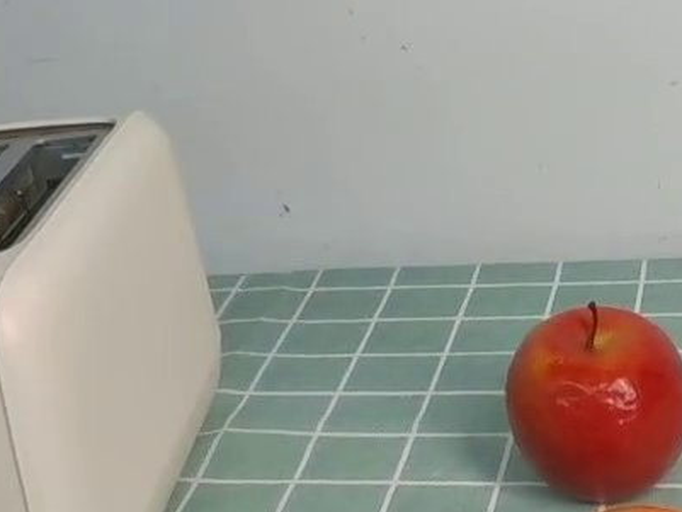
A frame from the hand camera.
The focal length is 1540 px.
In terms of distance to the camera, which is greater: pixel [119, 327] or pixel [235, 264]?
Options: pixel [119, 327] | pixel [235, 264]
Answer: pixel [235, 264]
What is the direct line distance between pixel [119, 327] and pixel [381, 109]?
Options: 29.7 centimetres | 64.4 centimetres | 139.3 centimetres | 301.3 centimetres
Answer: 29.7 centimetres
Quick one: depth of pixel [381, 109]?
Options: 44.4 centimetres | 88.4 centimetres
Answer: 88.4 centimetres
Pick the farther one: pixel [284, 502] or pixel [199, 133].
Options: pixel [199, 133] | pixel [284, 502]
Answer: pixel [199, 133]
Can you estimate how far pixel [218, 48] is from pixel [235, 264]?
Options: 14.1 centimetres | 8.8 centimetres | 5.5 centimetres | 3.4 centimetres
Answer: 14.1 centimetres
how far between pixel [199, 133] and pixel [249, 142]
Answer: 3.1 centimetres
